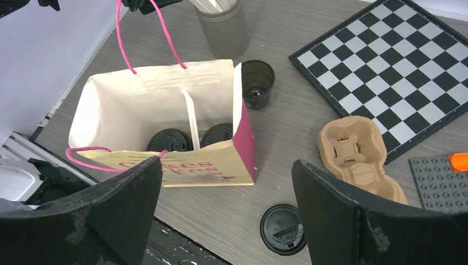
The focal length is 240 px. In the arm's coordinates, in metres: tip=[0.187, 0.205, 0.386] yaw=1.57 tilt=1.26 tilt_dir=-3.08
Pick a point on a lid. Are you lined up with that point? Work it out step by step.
Lid: at (281, 231)
Where the gripper would land, going straight down: (264, 209)
Gap right in the image ≈ 0.030 m
Gap up in the image ≈ -0.042 m
Image right, in the arm's axes = (cos(yaw), sin(yaw)) = (cos(1.57), sin(1.57)) = (0.001, 1.000)
Image up, in the arm's axes = (-sin(yaw), cos(yaw)) = (-1.000, 0.001)
Move = gap right * image right + gap up * image up = 0.030 * (0.001, 1.000) + (-0.042) * (-1.000, 0.001) = (0.042, 0.030) m
Target = tip + move = (0.187, 0.205) + (0.042, 0.030) = (0.229, 0.235) m
Distance to move = sqrt(0.042^2 + 0.030^2) = 0.052 m
Lined up (within 0.02 m)? 0.052 >= 0.02, so no
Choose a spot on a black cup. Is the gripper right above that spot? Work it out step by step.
Black cup: at (257, 70)
Where the gripper would land, going straight down: (264, 209)
Gap right in the image ≈ 0.006 m (as if seen from straight overhead; perspective puts the point's pixel left of the landing spot)
Gap up in the image ≈ 0.283 m
Image right, in the arm's axes = (cos(yaw), sin(yaw)) = (cos(1.57), sin(1.57)) = (0.001, 1.000)
Image up, in the arm's axes = (-sin(yaw), cos(yaw)) = (-1.000, 0.001)
Move = gap right * image right + gap up * image up = 0.006 * (0.001, 1.000) + 0.283 * (-1.000, 0.001) = (-0.283, 0.006) m
Target = tip + move = (0.187, 0.205) + (-0.283, 0.006) = (-0.096, 0.211) m
Distance to move = sqrt((-0.283)^2 + 0.006^2) = 0.283 m
Lined up (within 0.02 m)? 0.283 >= 0.02, so no
